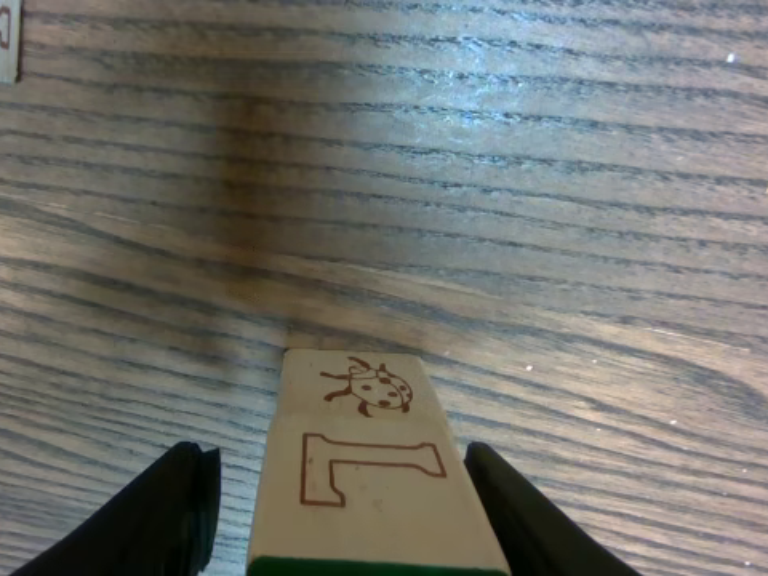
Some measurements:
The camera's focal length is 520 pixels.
The gap between the jaw tips and the red drawing seen at column 327, row 453 is about 2 centimeters.
